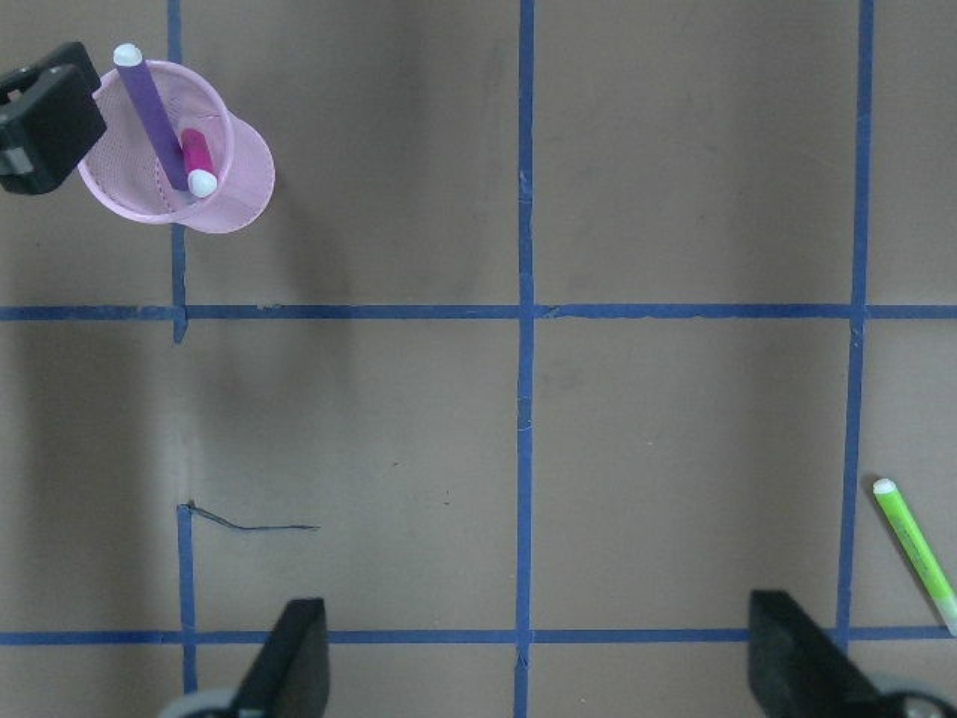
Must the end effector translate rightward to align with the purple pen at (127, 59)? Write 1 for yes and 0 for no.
0
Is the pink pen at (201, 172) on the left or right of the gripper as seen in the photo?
Left
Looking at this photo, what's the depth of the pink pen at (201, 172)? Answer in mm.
About 396 millimeters
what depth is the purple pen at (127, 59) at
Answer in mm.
About 330 millimeters
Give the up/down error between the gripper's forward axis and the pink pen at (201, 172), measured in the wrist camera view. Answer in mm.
137 millimeters up
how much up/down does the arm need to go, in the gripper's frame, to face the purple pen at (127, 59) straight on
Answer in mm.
181 millimeters up
